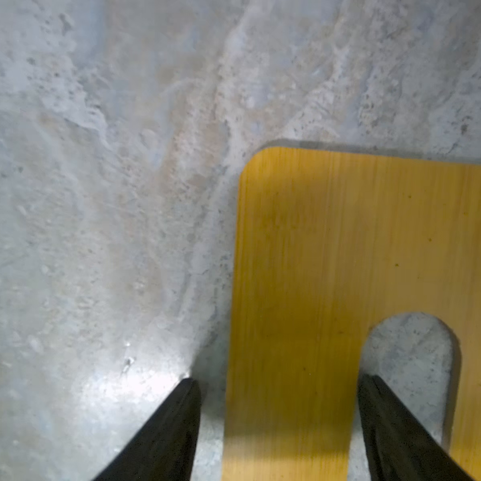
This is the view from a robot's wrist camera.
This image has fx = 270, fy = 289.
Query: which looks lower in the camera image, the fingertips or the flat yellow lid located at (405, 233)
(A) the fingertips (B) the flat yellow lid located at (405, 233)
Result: A
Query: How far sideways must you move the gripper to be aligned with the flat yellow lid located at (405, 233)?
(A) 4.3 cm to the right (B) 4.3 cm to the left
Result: A
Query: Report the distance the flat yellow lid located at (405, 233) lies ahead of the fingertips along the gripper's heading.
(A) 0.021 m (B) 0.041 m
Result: A
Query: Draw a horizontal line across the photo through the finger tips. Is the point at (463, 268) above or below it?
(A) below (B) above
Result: B
